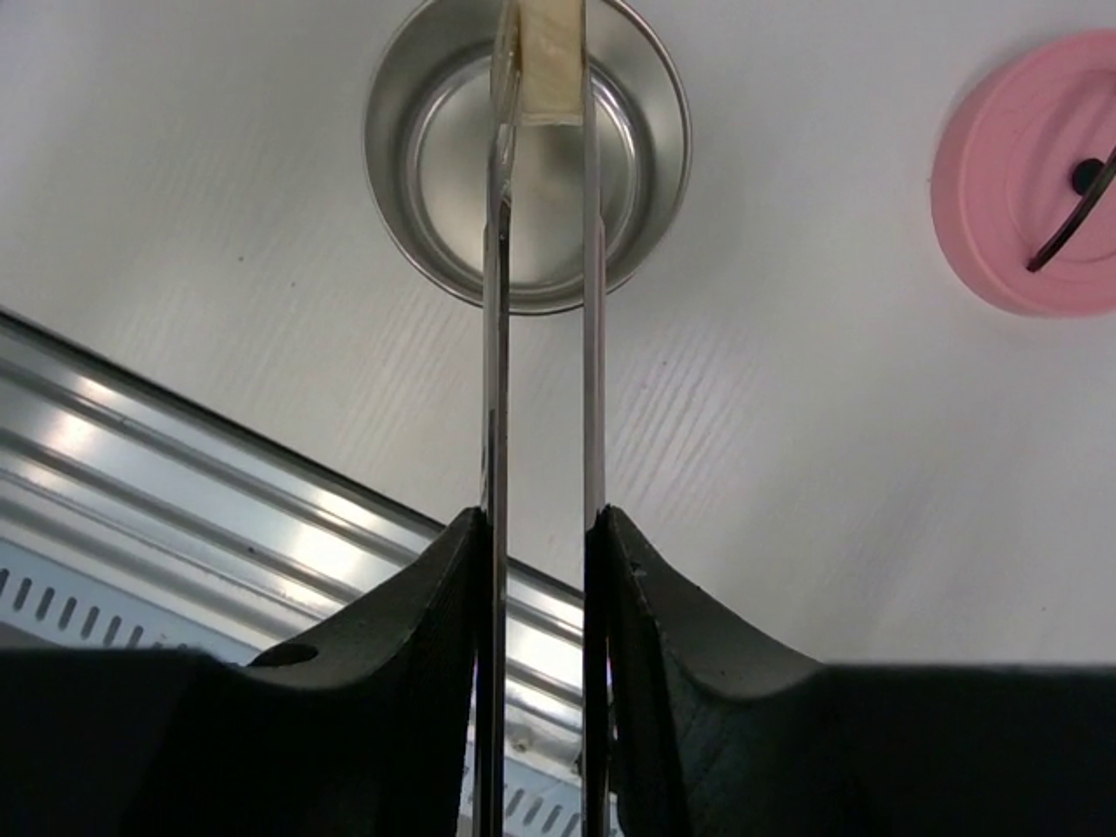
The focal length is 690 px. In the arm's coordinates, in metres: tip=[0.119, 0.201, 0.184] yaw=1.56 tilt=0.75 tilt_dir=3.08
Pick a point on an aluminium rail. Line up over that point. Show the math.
Aluminium rail: pixel (173, 473)
Going straight down, the gripper lands at: (529, 421)
Offset right in the picture ≈ -0.167 m
Offset up in the picture ≈ -0.025 m
Picture right, in the arm's axes = (cos(yaw), sin(yaw)) = (cos(1.56), sin(1.56)) = (0.011, 1.000)
Picture up, in the arm's axes = (-sin(yaw), cos(yaw)) = (-1.000, 0.011)
Move = offset right × picture right + offset up × picture up = -0.167 × (0.011, 1.000) + (-0.025) × (-1.000, 0.011) = (0.023, -0.167) m
New position = tip + move = (0.119, 0.201) + (0.023, -0.167) = (0.142, 0.034) m
Distance to move = √(0.023² + (-0.167)²) = 0.169 m
Lined up before moving (within 0.02 m)? 0.169 ≥ 0.02, so no
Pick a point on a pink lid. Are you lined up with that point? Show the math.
Pink lid: pixel (1029, 175)
Going straight down, the gripper lands at: (529, 421)
Offset right in the picture ≈ 0.224 m
Offset up in the picture ≈ 0.112 m
Picture right, in the arm's axes = (cos(yaw), sin(yaw)) = (cos(1.56), sin(1.56)) = (0.011, 1.000)
Picture up, in the arm's axes = (-sin(yaw), cos(yaw)) = (-1.000, 0.011)
Move = offset right × picture right + offset up × picture up = 0.224 × (0.011, 1.000) + 0.112 × (-1.000, 0.011) = (-0.110, 0.225) m
New position = tip + move = (0.119, 0.201) + (-0.110, 0.225) = (0.009, 0.426) m
Distance to move = √((-0.110)² + 0.225²) = 0.250 m
Lined up (within 0.02 m)? 0.250 ≥ 0.02, so no
